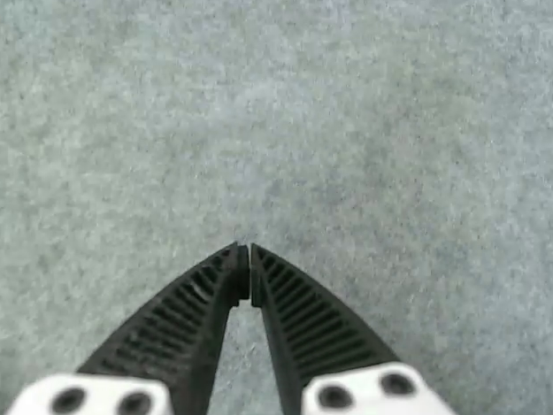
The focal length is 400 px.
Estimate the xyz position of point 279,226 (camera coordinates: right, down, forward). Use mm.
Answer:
(1, 9, 190)

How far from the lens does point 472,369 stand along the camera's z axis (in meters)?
0.183

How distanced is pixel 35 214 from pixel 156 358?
129 mm

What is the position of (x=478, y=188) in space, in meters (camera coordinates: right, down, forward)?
(0.103, -0.009, 0.206)

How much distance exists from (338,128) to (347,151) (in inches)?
0.53

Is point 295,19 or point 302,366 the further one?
point 295,19

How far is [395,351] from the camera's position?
18.1cm

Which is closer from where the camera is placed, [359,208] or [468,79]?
[359,208]

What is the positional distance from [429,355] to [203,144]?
144mm

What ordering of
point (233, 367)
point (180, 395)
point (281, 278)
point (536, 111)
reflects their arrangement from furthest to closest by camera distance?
point (536, 111) > point (233, 367) > point (281, 278) > point (180, 395)

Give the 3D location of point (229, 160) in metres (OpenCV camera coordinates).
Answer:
(-0.023, -0.023, 0.197)

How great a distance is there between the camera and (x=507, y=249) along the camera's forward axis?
198 millimetres

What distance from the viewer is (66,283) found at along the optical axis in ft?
0.569

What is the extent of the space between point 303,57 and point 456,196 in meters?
0.108

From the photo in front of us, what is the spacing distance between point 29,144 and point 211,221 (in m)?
0.093

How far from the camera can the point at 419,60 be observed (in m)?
0.223

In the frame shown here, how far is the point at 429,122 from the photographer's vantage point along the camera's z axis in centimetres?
21.3

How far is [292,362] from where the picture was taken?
8.7 cm

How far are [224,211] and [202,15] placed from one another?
4.37 inches

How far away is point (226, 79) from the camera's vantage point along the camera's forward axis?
20.9cm

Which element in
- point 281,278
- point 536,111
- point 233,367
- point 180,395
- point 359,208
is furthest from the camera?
point 536,111

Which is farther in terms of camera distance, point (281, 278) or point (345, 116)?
point (345, 116)

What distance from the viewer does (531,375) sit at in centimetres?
18.4
